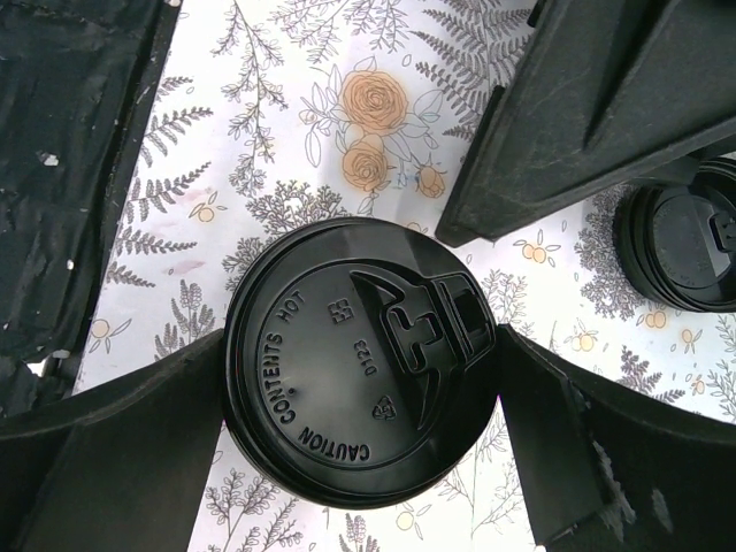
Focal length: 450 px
[INFO] foreground pick, the spot at <690, 85> vs the spot at <273, 146>: The spot at <690, 85>
[INFO] camera depth of the spot at <457, 116>: 27.5 centimetres
[INFO] measured depth of the spot at <142, 398>: 8.8 centimetres
[INFO] the spot at <662, 453> camera range: 6.3 centimetres
[INFO] distance to the spot at <216, 269> minus distance to the spot at <297, 270>: 9.9 centimetres
[INFO] direct distance the spot at <216, 269>–the spot at <297, 270>: 11.4 centimetres
